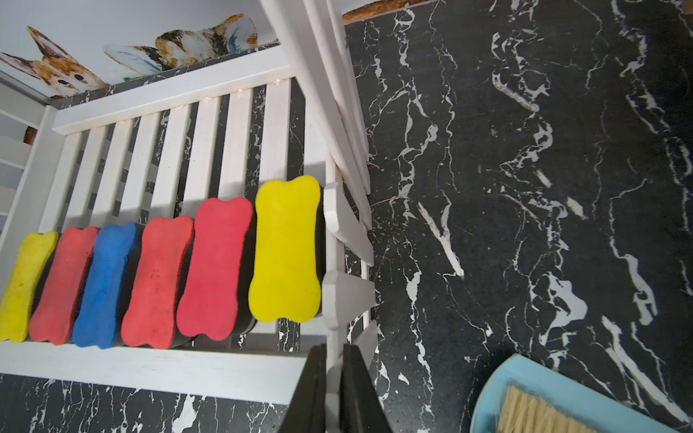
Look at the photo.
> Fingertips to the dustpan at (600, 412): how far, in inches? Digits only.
9.2
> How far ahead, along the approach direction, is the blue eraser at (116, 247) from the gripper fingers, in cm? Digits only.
7.0
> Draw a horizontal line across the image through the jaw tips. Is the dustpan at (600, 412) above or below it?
below
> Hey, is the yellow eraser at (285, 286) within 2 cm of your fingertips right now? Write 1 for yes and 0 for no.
0
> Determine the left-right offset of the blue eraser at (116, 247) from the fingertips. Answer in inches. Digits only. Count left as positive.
5.6
